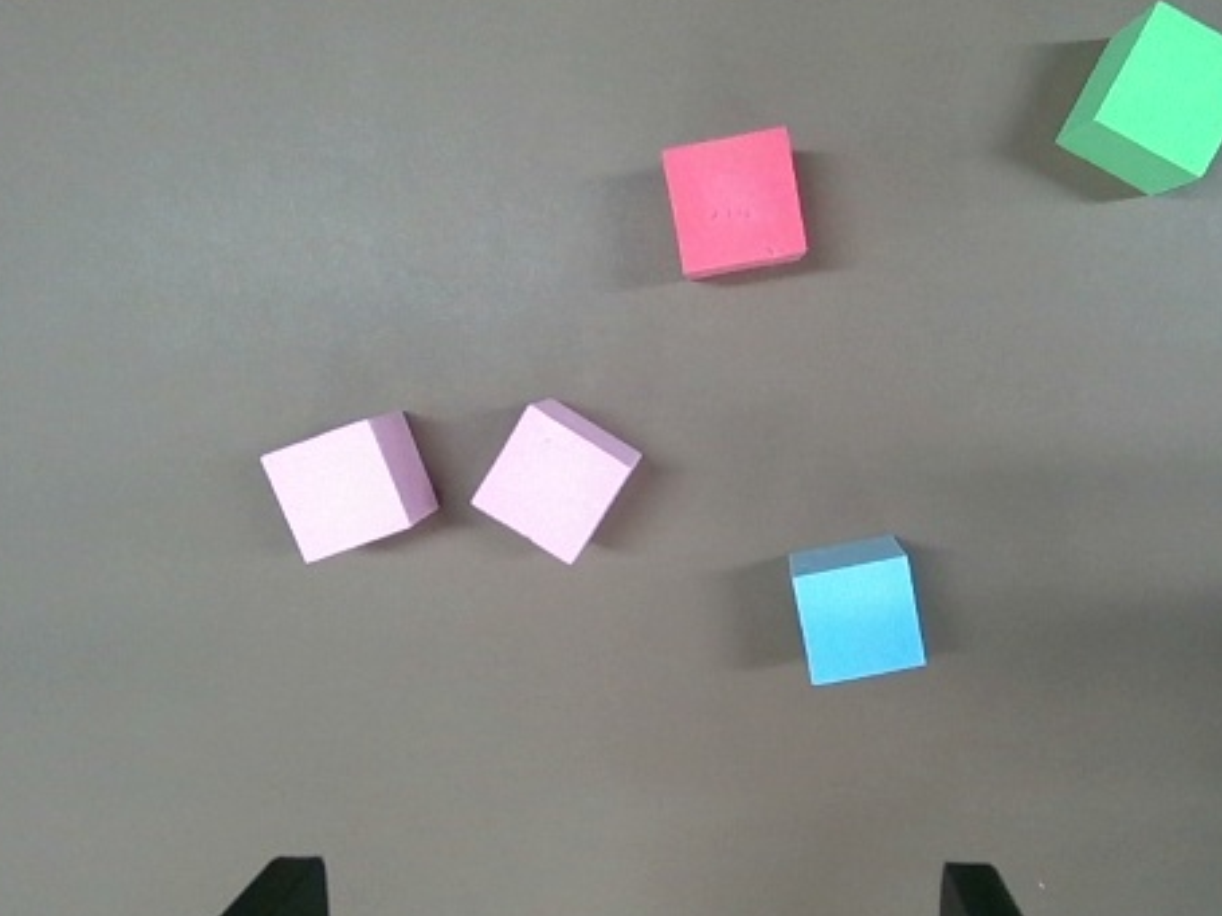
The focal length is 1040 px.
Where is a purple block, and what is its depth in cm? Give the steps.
Position in the image: (353, 484)
Edges: (282, 511), (419, 462)
Size in the image = √((419 - 282)² + (511 - 462)²) = 145 px
Actual size ≈ 7.5 cm
Depth = focal length · actual size / size in the image = 1040 · 7.5 / 145 = 53.8 cm
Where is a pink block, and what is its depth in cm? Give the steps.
Position in the image: (729, 184)
Edges: (724, 139), (747, 266)
Size in the image = √((747 - 724)² + (266 - 139)²) = 129 px
Actual size ≈ 6.1 cm
Depth = focal length · actual size / size in the image = 1040 · 6.1 / 129 = 49.2 cm
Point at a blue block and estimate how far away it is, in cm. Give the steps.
Position in the image: (855, 592)
Edges: (802, 620), (915, 599)
Size in the image = √((915 - 802)² + (620 - 599)²) = 115 px
Actual size ≈ 5.9 cm
Depth = focal length · actual size / size in the image = 1040 · 5.9 / 115 = 53.4 cm
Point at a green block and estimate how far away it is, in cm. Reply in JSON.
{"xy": [1164, 95], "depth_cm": 48.8}
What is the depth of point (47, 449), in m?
0.597
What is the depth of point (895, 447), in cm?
58.4
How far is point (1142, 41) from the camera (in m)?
0.484
